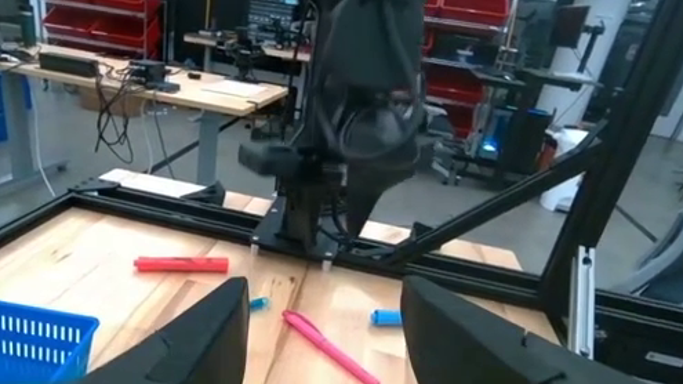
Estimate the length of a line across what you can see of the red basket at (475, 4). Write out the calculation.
Real size ≈ 58.6 cm
Edge pixels: (440, 0), (507, 8)
Size in pixels = √((507 - 440)² + (8 - 0)²) = 67 px
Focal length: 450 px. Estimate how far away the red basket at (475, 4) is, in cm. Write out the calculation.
Depth = focal length × real size / size in pixels = 450 × 58.6 / 67 = 393.6 cm
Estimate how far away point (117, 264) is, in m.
0.583
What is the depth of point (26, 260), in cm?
56.5
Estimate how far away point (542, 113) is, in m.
3.460
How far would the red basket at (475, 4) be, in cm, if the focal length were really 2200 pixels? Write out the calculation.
Depth = focal length × real size / size in pixels = 2200 × 58.6 / 67 = 1924.2 cm
